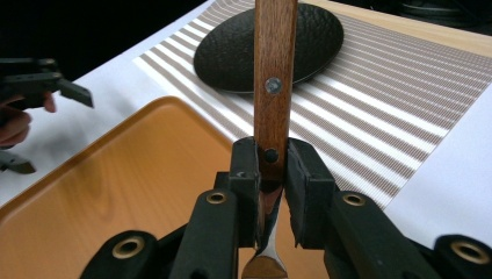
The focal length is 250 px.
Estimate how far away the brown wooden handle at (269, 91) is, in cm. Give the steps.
Physical size ≈ 1.2 cm
Edge pixels: (254, 91), (290, 92)
Size in pixels = √((290 - 254)² + (92 - 91)²) = 36 px
Depth = focal length × physical size / size in pixels = 250 × 1.2 / 36 = 8.3 cm
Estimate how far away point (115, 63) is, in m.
0.469
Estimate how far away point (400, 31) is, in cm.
33.6
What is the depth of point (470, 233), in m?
0.181
